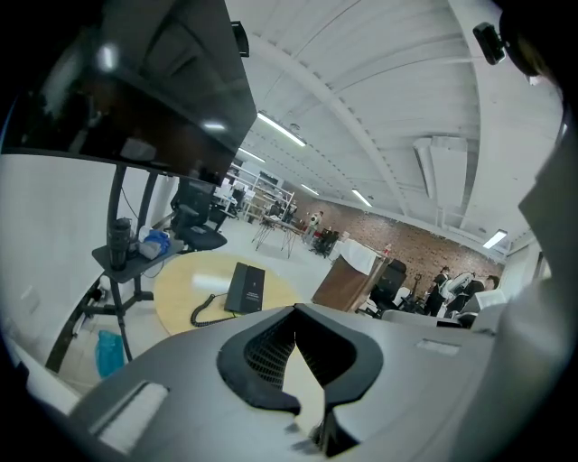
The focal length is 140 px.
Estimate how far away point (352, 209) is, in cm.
476.1
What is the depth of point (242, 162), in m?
4.652
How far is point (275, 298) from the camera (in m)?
0.518
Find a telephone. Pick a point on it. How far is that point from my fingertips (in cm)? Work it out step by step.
Where the fingertips would meet: pixel (299, 293), depth ~ 11.0 cm
Telephone: pixel (245, 289), depth ~ 41.0 cm
Ahead = object depth - fingertip depth = 41.0 - 11.0 = 30.0 cm
Right of the fingertips ~ -15.4 cm
Down from the fingertips ~ 13.4 cm
Distance = sqrt(ahead**2 + right**2 + down**2) = sqrt(30.0**2 + (-15.4)**2 + 13.4**2) = 36.3 cm
